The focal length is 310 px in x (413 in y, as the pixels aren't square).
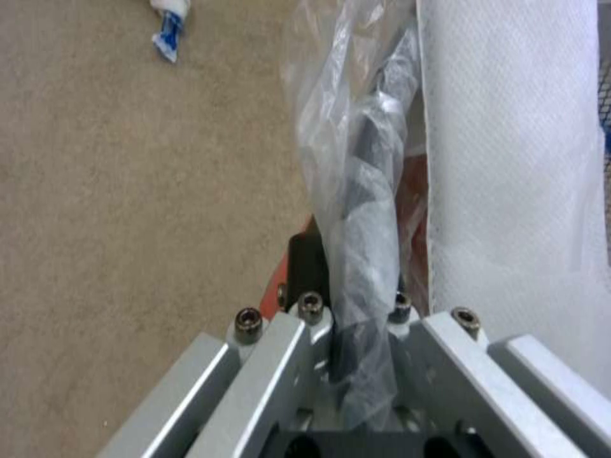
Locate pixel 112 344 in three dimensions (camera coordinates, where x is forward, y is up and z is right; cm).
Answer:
(39.4, -11.3, -24.6)

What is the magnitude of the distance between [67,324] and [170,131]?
258 millimetres

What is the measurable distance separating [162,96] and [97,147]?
0.403 feet

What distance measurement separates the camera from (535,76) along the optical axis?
0.324ft

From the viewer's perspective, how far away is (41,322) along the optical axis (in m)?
0.386

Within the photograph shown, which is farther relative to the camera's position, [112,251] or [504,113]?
[112,251]

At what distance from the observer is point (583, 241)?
115 mm

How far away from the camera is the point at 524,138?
0.099 m

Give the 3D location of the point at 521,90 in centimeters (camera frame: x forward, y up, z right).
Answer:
(9.8, 3.2, 6.8)

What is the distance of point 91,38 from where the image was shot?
54.8cm

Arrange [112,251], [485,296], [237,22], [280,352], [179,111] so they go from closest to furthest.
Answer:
[280,352] → [485,296] → [112,251] → [179,111] → [237,22]

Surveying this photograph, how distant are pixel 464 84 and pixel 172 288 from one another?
0.422 meters

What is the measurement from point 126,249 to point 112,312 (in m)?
0.068

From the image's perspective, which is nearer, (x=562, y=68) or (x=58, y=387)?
(x=562, y=68)

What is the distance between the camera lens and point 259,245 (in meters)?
0.483

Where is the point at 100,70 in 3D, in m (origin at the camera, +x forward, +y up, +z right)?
(0.529, 0.200, -0.350)

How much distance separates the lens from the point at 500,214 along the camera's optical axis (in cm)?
10.0

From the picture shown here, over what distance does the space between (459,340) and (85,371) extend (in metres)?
0.446

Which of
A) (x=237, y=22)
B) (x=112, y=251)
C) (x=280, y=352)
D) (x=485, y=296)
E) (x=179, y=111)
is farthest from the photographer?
(x=237, y=22)

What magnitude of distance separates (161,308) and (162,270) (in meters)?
0.042

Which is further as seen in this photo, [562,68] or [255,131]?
[255,131]

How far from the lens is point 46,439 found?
0.349 m

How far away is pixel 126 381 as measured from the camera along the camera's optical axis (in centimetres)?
38.5
